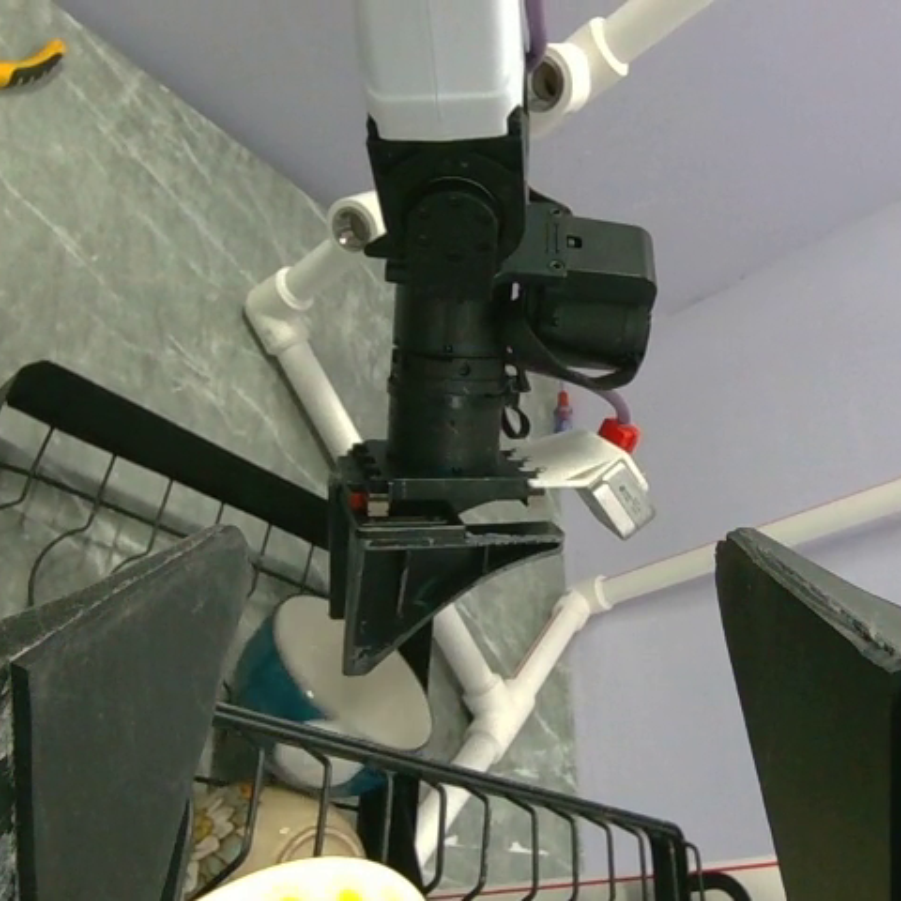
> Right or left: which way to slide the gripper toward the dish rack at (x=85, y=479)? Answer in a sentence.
For alignment with the dish rack, the direction of travel is left.
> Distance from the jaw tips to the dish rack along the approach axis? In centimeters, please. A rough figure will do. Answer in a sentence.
Counting only the direction the gripper points, the dish rack is ahead of the jaw tips by 20 centimetres.
